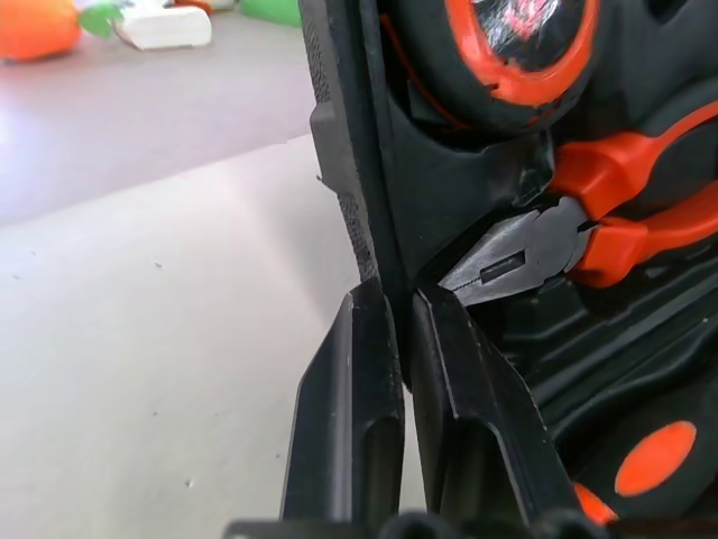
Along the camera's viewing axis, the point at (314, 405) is 6.1 centimeters out.
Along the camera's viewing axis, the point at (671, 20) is 9.8 centimeters out.
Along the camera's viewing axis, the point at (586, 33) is 8.7 centimeters out.
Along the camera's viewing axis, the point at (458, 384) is 6.3 centimeters out.
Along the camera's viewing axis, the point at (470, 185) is 9.4 centimeters out.
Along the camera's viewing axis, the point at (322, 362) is 6.8 centimeters out.
